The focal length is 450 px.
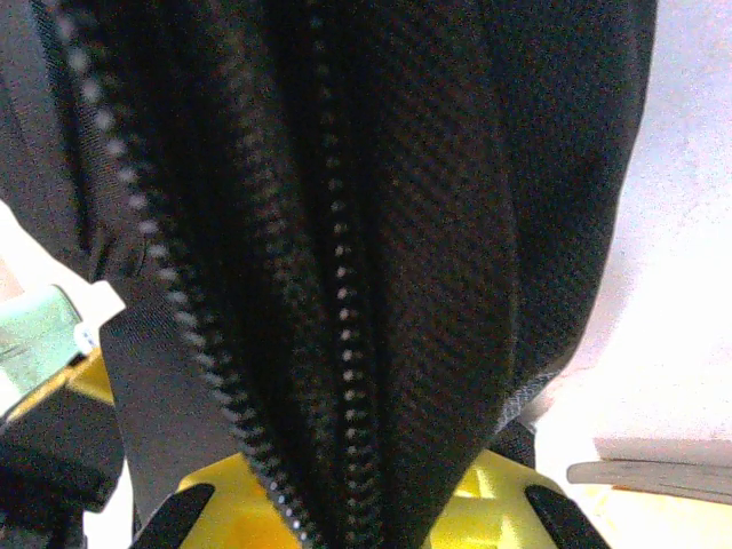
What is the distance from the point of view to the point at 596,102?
0.07 m

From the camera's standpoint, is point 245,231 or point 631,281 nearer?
point 245,231

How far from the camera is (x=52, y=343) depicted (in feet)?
1.55

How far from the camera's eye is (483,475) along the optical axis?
0.220 feet

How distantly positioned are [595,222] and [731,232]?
57mm

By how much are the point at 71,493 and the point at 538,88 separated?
265 millimetres

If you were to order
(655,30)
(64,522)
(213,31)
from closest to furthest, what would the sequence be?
(213,31) → (655,30) → (64,522)

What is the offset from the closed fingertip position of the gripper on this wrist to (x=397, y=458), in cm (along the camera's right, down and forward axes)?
(0.3, -1.0, -3.7)

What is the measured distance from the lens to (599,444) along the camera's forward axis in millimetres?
150

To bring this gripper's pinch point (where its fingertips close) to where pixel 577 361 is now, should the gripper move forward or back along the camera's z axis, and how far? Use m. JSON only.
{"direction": "forward", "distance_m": 0.050}

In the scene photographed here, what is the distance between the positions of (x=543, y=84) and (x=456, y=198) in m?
0.03

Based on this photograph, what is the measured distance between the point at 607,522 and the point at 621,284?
95 millimetres

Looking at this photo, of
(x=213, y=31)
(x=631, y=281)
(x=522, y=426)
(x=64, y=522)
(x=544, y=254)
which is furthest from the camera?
(x=64, y=522)

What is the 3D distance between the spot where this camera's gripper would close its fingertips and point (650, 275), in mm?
86

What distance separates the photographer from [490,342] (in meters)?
0.06

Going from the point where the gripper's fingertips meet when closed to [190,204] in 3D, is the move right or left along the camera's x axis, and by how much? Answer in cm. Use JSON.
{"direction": "left", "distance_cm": 2.0}

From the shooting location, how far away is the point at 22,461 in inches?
8.14

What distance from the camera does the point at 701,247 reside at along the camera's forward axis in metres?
0.11

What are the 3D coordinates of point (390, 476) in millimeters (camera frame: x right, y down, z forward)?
(3, 26, 58)

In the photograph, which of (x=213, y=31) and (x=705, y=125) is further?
(x=705, y=125)

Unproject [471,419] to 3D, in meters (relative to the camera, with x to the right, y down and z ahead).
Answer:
(0.015, 0.019, 0.060)

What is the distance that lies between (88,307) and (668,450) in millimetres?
503

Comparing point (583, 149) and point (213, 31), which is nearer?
point (213, 31)

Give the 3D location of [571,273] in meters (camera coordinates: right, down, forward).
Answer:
(0.034, 0.000, 0.073)

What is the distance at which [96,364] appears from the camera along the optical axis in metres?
0.23

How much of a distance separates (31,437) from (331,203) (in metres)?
0.23

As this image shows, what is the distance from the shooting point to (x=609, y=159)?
74 mm
